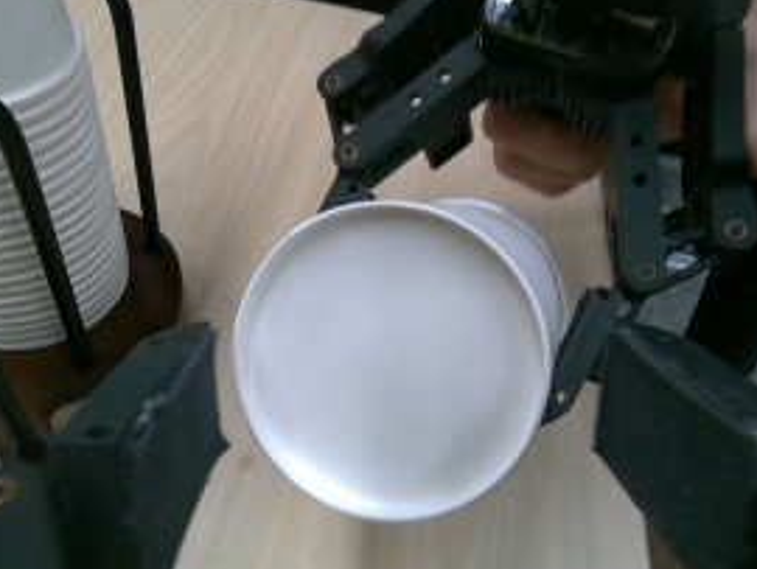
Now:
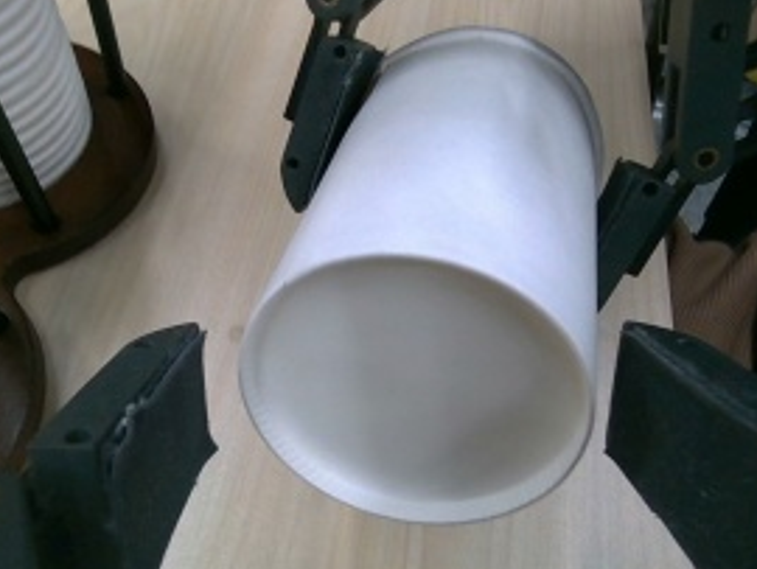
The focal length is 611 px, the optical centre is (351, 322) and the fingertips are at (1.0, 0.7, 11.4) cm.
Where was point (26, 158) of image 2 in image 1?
[78, 308]
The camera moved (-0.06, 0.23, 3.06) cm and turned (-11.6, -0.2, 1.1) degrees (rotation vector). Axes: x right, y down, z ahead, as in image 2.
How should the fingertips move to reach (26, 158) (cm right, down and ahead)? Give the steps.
Same point in image 1: (78, 308)
Lens distortion: small
Corrected for the turn = (78, 308) rotated by (11.6, 0.2, -1.1) degrees = (72, 187)
Parallax in x = 72 − 26 = 46 px
Pixels from centre = 72 − 351 = -279 px
Depth = (focal length × move right − pixels from centre × move ahead) ÷ parallax = (611 × (-0.06) − (-279) × 3.06) ÷ 46 = (-36.66 − (-853.74)) ÷ 46 = 817.08 ÷ 46 = 17.8 cm
Right of the camera = (x − centre x) × depth ÷ focal length = (26 − 351) × 17.8 ÷ 611 = -9.5 cm
Down from the camera = (y − centre y) × depth ÷ focal length = (158 − 322) × 17.8 ÷ 611 = -4.8 cm
From the fingertips = (right, down, depth) − fingertips = (-9.5, -4.8, 17.8) − (1.0, 0.7, 11.4) = (-10.5, -5.5, 6.4) cm
Would the fingertips close on that exact spot? no
